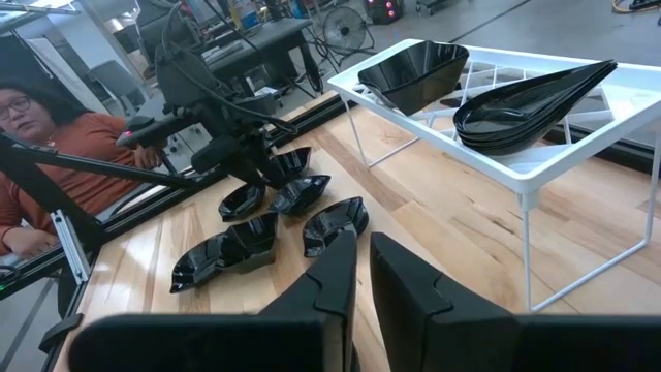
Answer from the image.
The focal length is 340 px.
Now find how far the surface at (353,238) is from the surface at (564,195). [inches] A rough figure will do. Number only. Answer: 14
Can you tell how far the surface at (137,262) is from the camera? [inches] A rough figure will do. Number only. Answer: 23
Find the distance between the surface at (564,195) and the camera. [inches] A rough figure will do. Number only. Answer: 14
Does the surface at (119,252) sit beyond the 40 inches mark from the camera? Return a boolean. Answer: false
Tell me the distance from the camera to the surface at (353,238). [inches] A rough figure will do. Number only. Answer: 4
